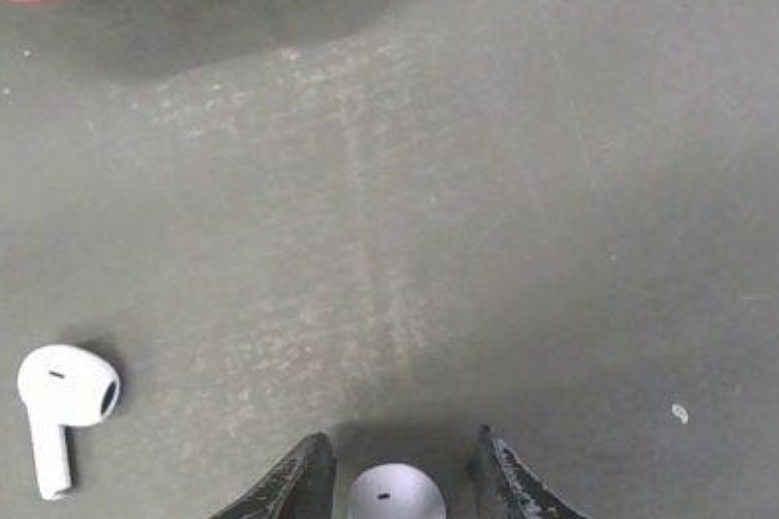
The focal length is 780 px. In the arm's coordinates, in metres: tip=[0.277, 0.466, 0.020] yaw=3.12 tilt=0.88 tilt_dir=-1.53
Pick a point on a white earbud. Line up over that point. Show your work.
White earbud: pixel (395, 502)
Spot straight below the gripper: (404, 455)
Error right in the image: about -0.001 m
Error up in the image: about -0.009 m
Image right, in the arm's axes = (cos(yaw), sin(yaw)) = (cos(3.12), sin(3.12)) = (-1.000, 0.022)
Image up, in the arm's axes = (-sin(yaw), cos(yaw)) = (-0.022, -1.000)
Move = error right * image right + error up * image up = -0.001 * (-1.000, 0.022) + (-0.009) * (-0.022, -1.000) = (0.001, 0.009) m
Target = tip + move = (0.277, 0.466) + (0.001, 0.009) = (0.278, 0.475) m
Distance to move = sqrt(0.001^2 + 0.009^2) = 0.009 m
Lined up to begin with (within 0.02 m)? 0.009 < 0.02, so yes
